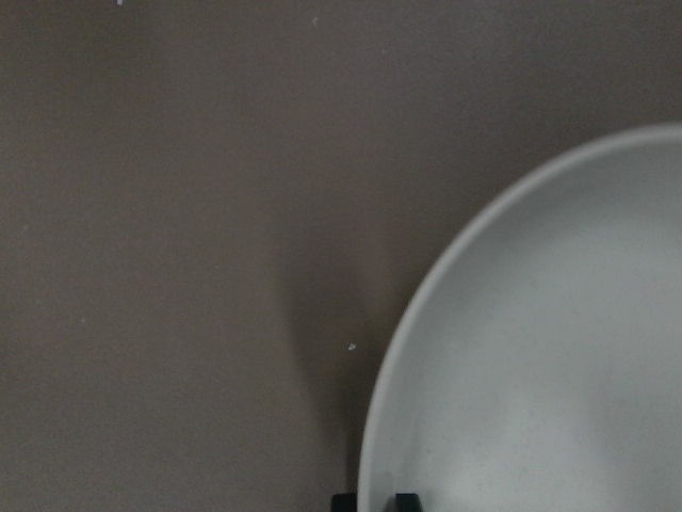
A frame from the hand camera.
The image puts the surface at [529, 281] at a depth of 16.1 cm.
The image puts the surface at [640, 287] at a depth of 16.3 cm.
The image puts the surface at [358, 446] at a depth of 15.9 cm.
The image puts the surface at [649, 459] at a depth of 16.4 cm.
